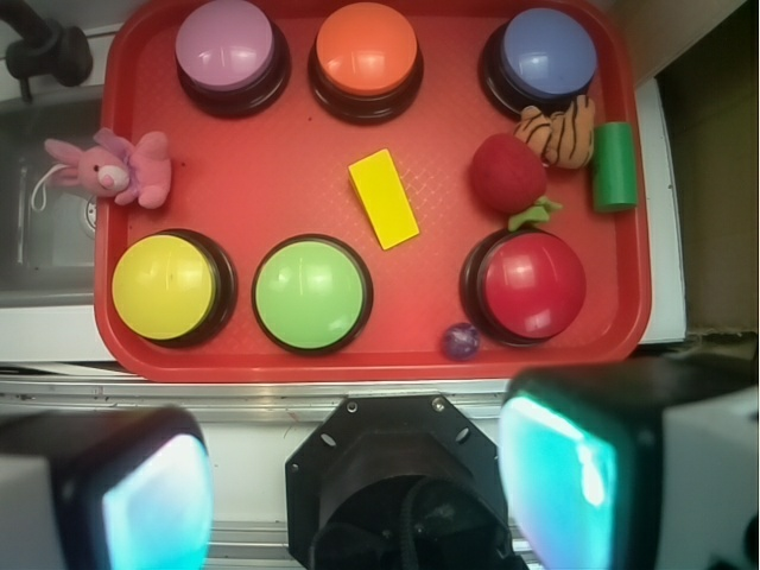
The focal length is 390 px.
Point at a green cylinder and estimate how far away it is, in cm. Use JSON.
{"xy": [614, 166], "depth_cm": 26.7}
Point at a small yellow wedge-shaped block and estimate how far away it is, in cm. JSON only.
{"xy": [384, 198], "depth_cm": 27.5}
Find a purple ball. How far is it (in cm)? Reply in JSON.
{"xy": [461, 343], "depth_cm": 27.0}
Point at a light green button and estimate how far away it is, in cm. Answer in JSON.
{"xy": [309, 293], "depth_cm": 25.3}
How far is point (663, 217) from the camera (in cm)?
29.4
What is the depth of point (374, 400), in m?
0.272
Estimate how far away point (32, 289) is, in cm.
29.0
